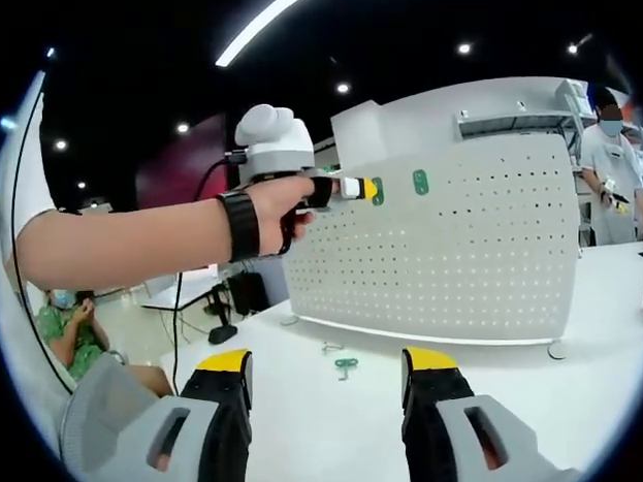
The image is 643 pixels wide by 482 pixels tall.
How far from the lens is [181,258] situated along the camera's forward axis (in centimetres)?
13.8

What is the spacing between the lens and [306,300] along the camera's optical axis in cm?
60.1

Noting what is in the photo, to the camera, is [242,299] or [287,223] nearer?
[287,223]

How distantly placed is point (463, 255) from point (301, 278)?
41.4 centimetres

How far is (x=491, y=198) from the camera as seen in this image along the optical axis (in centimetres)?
26.7

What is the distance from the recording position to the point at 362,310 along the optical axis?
47.8cm

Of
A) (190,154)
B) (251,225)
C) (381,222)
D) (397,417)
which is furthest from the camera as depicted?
(190,154)

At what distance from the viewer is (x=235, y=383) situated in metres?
0.07

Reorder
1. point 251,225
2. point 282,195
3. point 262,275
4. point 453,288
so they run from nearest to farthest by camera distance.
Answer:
point 251,225 → point 282,195 → point 453,288 → point 262,275

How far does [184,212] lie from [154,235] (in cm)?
3.0

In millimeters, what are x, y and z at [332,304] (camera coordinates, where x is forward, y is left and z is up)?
(535, -28, -162)

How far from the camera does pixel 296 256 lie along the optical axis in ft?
1.94

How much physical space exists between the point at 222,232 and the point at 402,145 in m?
2.93

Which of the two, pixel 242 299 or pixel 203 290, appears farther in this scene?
pixel 242 299

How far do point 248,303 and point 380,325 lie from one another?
2.55 m

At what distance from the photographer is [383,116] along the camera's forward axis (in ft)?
8.48

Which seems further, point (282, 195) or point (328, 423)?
point (328, 423)

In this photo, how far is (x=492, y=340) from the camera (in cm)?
28.7

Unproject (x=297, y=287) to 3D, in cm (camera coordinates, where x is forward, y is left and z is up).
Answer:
(61.4, 6.8, -13.3)

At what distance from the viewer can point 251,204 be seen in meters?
0.16

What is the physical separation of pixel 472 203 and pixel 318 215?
0.33 metres

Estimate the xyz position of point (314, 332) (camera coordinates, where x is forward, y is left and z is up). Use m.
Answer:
(0.525, 0.019, -0.235)

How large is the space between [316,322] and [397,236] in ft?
1.13
